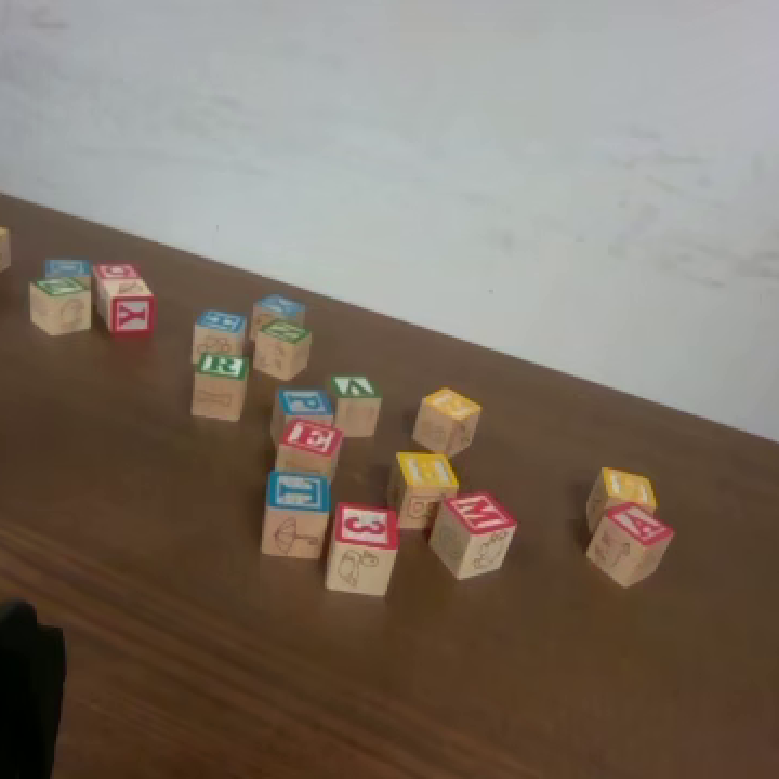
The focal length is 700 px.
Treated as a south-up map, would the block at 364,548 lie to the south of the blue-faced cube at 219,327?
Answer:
no
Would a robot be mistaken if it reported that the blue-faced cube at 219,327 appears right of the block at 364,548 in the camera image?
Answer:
yes
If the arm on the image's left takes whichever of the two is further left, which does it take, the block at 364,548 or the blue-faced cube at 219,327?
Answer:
the blue-faced cube
